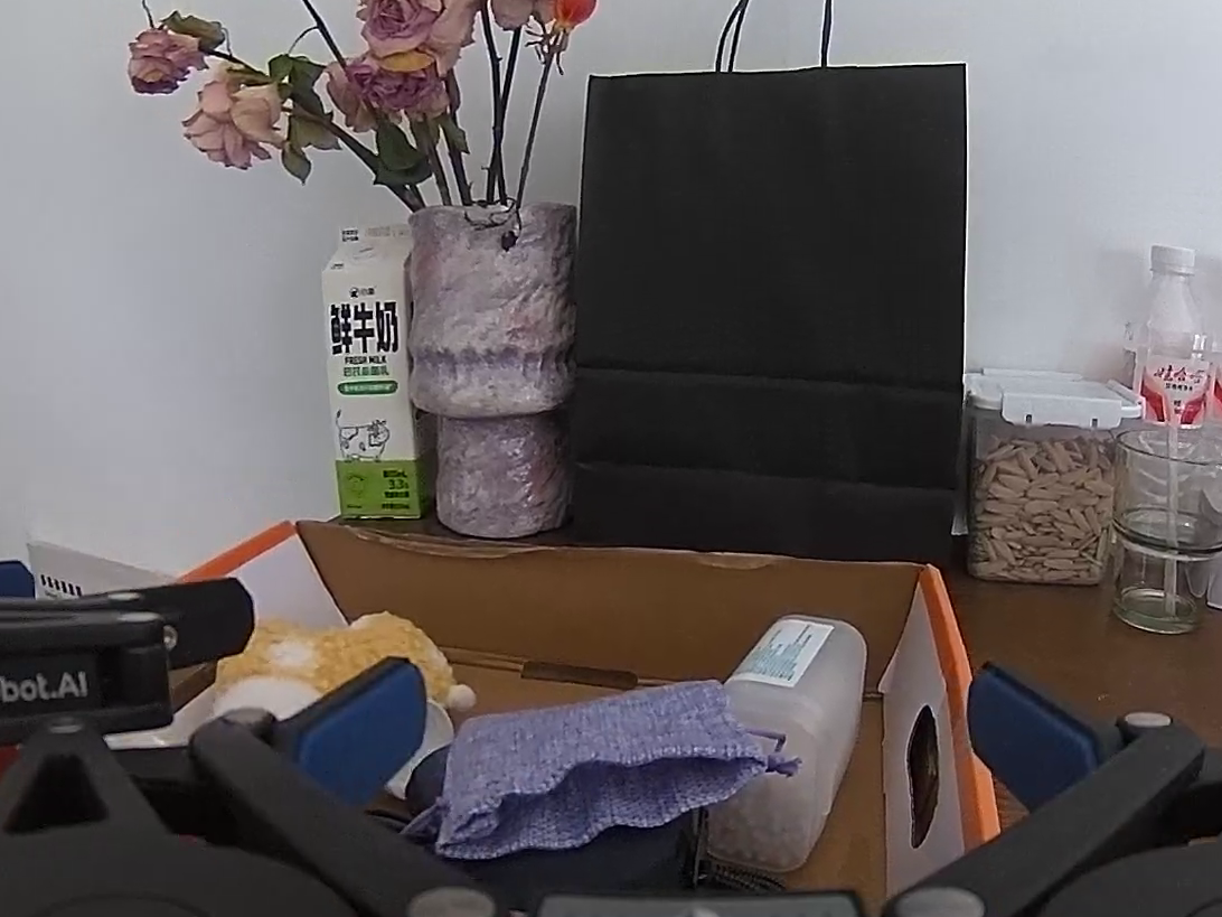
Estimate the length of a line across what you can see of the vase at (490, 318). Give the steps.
Actual span ≈ 14.4 cm
Edges: (490, 417), (492, 208)
Span in pixels = √((492 - 490)² + (417 - 208)²) = 209 px
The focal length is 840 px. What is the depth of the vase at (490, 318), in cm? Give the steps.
Distance from the camera = focal length · actual span / span in pixels = 840 · 14.4 / 209 = 57.9 cm
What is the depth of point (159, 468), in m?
0.835
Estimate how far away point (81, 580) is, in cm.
93.5
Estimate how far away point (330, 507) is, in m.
0.773
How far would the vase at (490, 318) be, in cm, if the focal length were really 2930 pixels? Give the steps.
Distance from the camera = focal length · actual span / span in pixels = 2930 · 14.4 / 209 = 201.9 cm
